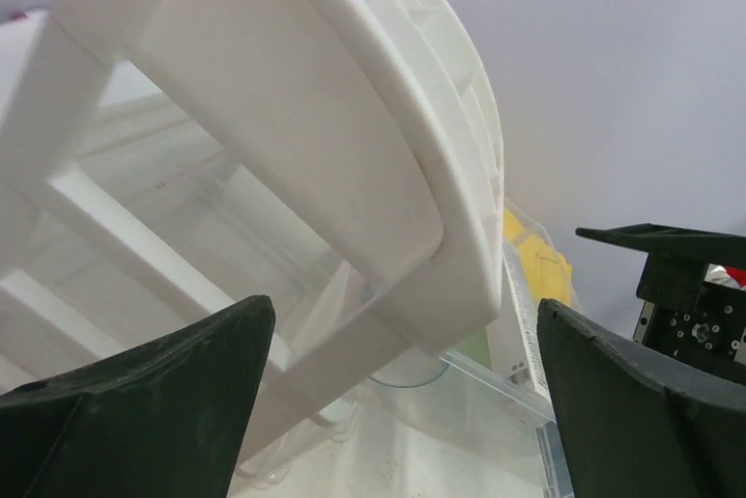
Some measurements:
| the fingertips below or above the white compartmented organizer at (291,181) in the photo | below |
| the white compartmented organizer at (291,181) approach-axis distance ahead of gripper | 2.1 centimeters |
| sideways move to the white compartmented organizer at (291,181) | left: 3.4 centimeters |
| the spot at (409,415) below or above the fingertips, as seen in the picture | below |
